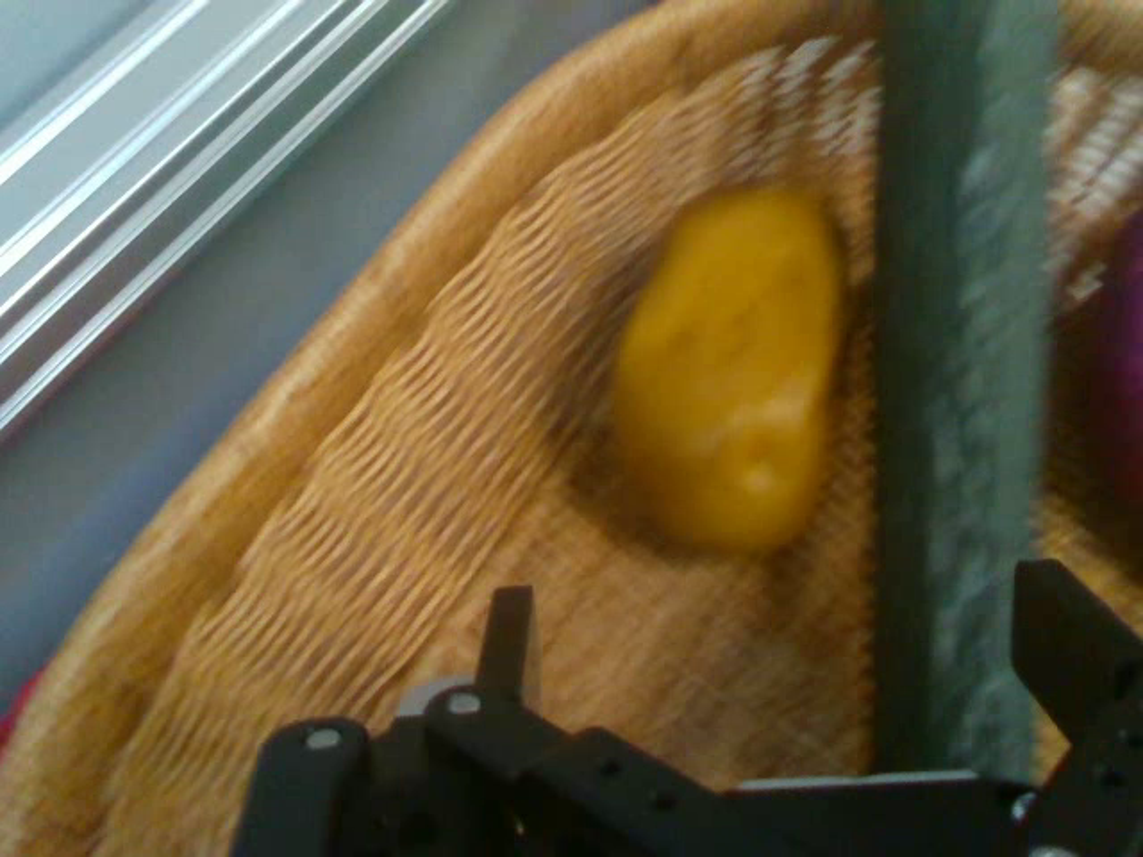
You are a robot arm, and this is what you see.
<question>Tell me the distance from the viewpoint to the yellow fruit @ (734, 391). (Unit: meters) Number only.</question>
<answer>0.239</answer>
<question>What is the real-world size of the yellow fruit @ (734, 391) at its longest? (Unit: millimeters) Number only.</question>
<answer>89</answer>
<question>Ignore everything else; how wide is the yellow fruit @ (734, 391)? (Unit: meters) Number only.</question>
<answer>0.050</answer>
